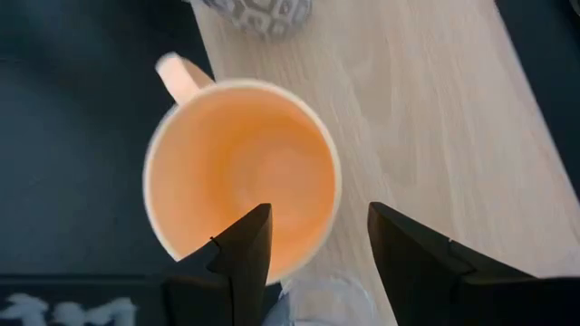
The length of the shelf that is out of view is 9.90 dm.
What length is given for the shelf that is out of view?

The shelf's length is given as 9.90 dm.

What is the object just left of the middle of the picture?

It is a peach-orange mug with a handle.

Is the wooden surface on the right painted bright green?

No, it's light beige wood.

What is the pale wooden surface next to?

A dark surface.

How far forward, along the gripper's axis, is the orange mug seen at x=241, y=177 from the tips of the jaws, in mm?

74 millimeters

